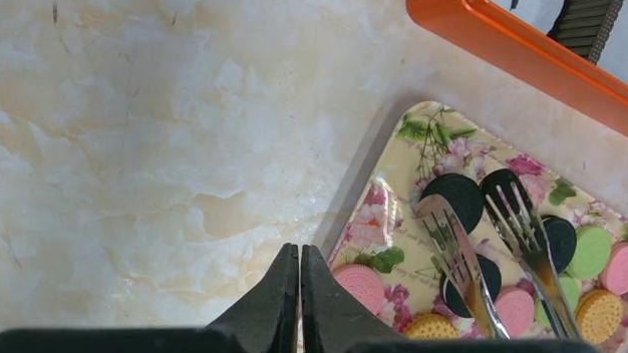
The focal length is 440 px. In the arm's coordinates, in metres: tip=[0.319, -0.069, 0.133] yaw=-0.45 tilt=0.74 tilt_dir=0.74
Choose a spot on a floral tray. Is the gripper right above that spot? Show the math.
Floral tray: at (438, 144)
Spot straight below the gripper: (237, 194)
Offset right in the image ≈ 0.135 m
Offset up in the image ≈ 0.026 m
Image right, in the arm's axes = (cos(yaw), sin(yaw)) = (cos(-0.45), sin(-0.45)) = (0.900, -0.435)
Image up, in the arm's axes = (-sin(yaw), cos(yaw)) = (0.435, 0.900)
Move = offset right × image right + offset up × image up = 0.135 × (0.900, -0.435) + 0.026 × (0.435, 0.900) = (0.133, -0.035) m
Goal = tip + move = (0.319, -0.069) + (0.133, -0.035) = (0.452, -0.104) m
Length of the move = √(0.133² + (-0.035)²) = 0.138 m
Lined up (within 0.02 m)? 0.138 ≥ 0.02, so no
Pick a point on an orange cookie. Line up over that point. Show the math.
Orange cookie: at (601, 307)
Spot straight below the gripper: (237, 194)
Offset right in the image ≈ 0.298 m
Offset up in the image ≈ -0.111 m
Image right, in the arm's axes = (cos(yaw), sin(yaw)) = (cos(-0.45), sin(-0.45)) = (0.900, -0.435)
Image up, in the arm's axes = (-sin(yaw), cos(yaw)) = (0.435, 0.900)
Move = offset right × image right + offset up × image up = 0.298 × (0.900, -0.435) + (-0.111) × (0.435, 0.900) = (0.220, -0.230) m
Goal = tip + move = (0.319, -0.069) + (0.220, -0.230) = (0.539, -0.299) m
Length of the move = √(0.220² + (-0.230)²) = 0.318 m
Lined up to begin with (within 0.02 m)? 0.318 ≥ 0.02, so no
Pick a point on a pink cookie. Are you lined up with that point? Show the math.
Pink cookie: at (622, 272)
Spot straight below the gripper: (237, 194)
Offset right in the image ≈ 0.323 m
Offset up in the image ≈ -0.084 m
Image right, in the arm's axes = (cos(yaw), sin(yaw)) = (cos(-0.45), sin(-0.45)) = (0.900, -0.435)
Image up, in the arm's axes = (-sin(yaw), cos(yaw)) = (0.435, 0.900)
Move = offset right × image right + offset up × image up = 0.323 × (0.900, -0.435) + (-0.084) × (0.435, 0.900) = (0.254, -0.216) m
Goal = tip + move = (0.319, -0.069) + (0.254, -0.216) = (0.573, -0.285) m
Length of the move = √(0.254² + (-0.216)²) = 0.333 m
Lined up (within 0.02 m)? 0.333 ≥ 0.02, so no
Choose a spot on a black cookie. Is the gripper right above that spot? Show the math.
Black cookie: at (450, 185)
Spot straight below the gripper: (237, 194)
Offset right in the image ≈ 0.137 m
Offset up in the image ≈ 0.001 m
Image right, in the arm's axes = (cos(yaw), sin(yaw)) = (cos(-0.45), sin(-0.45)) = (0.900, -0.435)
Image up, in the arm's axes = (-sin(yaw), cos(yaw)) = (0.435, 0.900)
Move = offset right × image right + offset up × image up = 0.137 × (0.900, -0.435) + 0.001 × (0.435, 0.900) = (0.124, -0.059) m
Goal = tip + move = (0.319, -0.069) + (0.124, -0.059) = (0.443, -0.128) m
Length of the move = √(0.124² + (-0.059)²) = 0.137 m
Lined up (within 0.02 m)? 0.137 ≥ 0.02, so no
